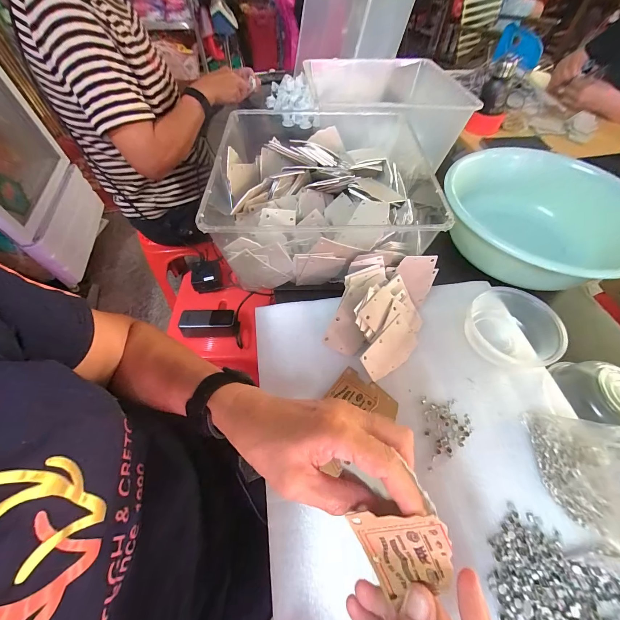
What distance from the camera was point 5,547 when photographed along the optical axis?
13.7 centimetres

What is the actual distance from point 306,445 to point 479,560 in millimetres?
228

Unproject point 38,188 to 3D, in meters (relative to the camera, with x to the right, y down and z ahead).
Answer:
(-1.303, -0.583, 1.317)

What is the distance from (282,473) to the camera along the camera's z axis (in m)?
0.182

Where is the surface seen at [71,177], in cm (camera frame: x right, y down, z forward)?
(-124.8, -69.3, 143.5)

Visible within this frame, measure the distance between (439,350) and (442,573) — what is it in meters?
0.251

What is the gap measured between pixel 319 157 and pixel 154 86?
474 mm

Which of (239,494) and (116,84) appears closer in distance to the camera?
(239,494)

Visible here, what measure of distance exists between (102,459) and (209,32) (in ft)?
9.487

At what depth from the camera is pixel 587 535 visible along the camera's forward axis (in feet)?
0.869

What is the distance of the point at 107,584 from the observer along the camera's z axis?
0.175 meters

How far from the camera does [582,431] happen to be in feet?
0.935

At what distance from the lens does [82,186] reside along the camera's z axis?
4.908ft

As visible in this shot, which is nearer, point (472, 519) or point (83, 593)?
point (83, 593)

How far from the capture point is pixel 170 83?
727 mm

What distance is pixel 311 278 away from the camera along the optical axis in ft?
1.370

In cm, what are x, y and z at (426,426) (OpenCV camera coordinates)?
(13.6, 13.6, 31.9)

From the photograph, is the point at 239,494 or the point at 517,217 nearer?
the point at 239,494

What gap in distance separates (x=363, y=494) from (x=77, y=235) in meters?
2.123

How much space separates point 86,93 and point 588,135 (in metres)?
1.291

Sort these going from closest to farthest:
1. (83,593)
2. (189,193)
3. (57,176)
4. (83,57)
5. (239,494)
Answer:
1. (83,593)
2. (239,494)
3. (83,57)
4. (189,193)
5. (57,176)

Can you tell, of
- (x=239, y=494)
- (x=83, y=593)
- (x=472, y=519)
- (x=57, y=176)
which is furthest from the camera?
(x=57, y=176)

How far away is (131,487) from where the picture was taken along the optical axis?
0.707 ft
